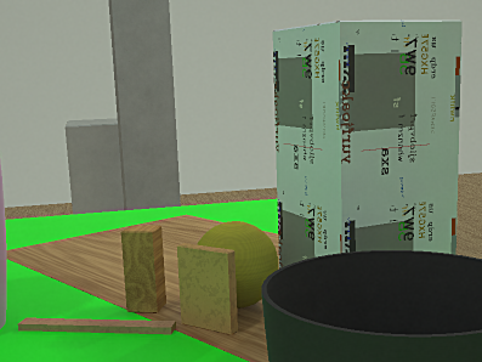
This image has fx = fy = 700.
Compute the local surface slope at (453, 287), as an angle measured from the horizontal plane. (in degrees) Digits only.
86

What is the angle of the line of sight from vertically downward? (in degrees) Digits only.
81

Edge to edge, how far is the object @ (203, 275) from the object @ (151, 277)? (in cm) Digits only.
3

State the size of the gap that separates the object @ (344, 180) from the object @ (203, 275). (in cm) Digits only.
4

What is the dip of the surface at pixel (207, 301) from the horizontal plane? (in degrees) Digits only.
90

